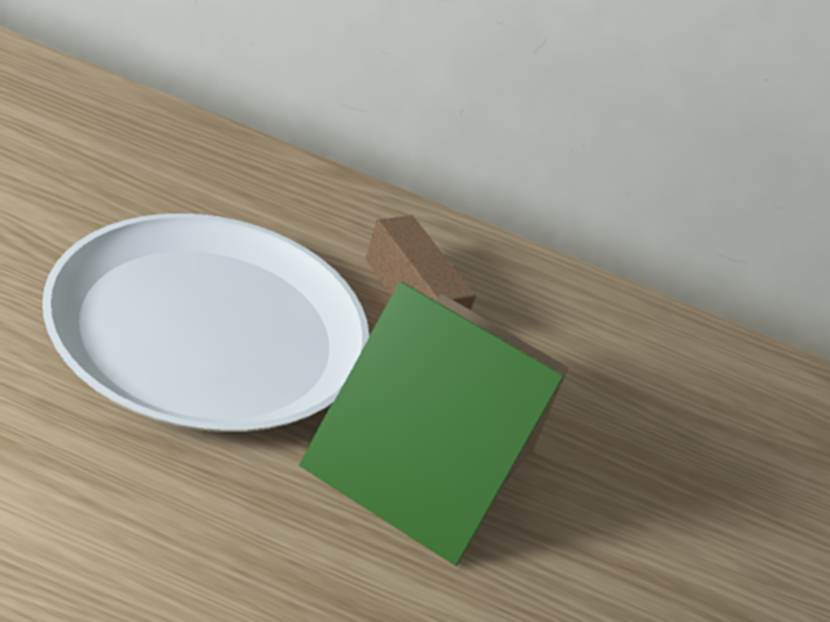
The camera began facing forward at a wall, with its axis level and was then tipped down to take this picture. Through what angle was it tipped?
38 deg
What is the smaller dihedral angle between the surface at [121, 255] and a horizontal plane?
28 deg
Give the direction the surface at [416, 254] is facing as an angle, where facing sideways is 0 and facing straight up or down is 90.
90 deg
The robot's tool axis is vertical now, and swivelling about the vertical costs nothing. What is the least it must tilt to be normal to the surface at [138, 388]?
0 deg
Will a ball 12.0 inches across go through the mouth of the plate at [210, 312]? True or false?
false
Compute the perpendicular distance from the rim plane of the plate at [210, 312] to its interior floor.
0.6 inches
